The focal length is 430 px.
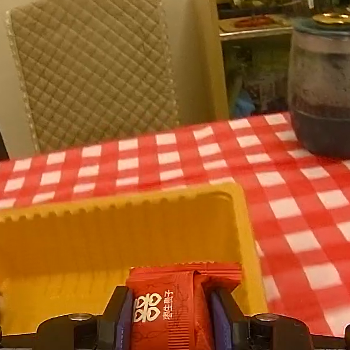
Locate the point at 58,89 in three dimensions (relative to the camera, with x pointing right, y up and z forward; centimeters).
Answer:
(-32.0, 23.8, 117.6)

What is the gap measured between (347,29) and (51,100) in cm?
90.0

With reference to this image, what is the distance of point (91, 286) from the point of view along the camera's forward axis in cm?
39.2

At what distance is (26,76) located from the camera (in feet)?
3.75

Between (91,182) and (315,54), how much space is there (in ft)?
1.04

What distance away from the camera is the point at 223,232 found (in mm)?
376

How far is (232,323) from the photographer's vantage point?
0.339ft

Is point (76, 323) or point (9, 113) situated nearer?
point (76, 323)

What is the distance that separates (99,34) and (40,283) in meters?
0.88

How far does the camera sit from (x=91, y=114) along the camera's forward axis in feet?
3.99

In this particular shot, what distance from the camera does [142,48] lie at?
45.64 inches

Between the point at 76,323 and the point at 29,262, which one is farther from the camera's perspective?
the point at 29,262

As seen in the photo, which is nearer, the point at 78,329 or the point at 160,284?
the point at 78,329

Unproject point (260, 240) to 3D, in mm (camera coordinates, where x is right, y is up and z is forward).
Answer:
(82, -62, 413)

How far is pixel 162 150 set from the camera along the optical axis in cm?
61.5

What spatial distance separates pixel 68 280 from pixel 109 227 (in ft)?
0.23

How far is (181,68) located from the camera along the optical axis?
4.577ft
